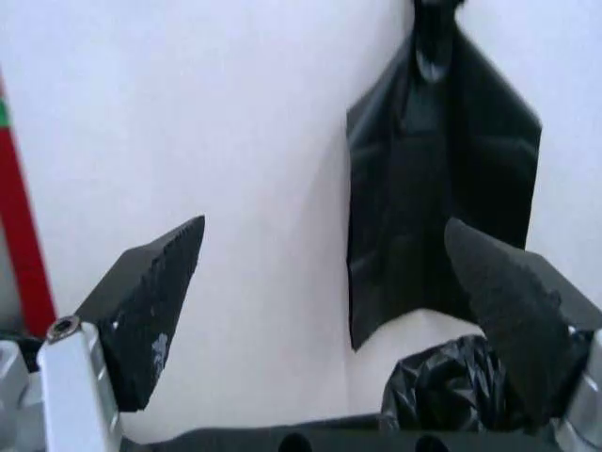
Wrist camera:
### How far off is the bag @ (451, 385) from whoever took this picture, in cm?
About 35 centimeters

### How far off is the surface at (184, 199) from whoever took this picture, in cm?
About 45 centimeters

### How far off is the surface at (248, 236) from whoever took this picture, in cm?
About 47 centimeters

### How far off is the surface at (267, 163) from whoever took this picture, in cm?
About 45 centimeters

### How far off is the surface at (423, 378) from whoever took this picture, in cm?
About 34 centimeters

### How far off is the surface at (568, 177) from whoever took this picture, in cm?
About 51 centimeters

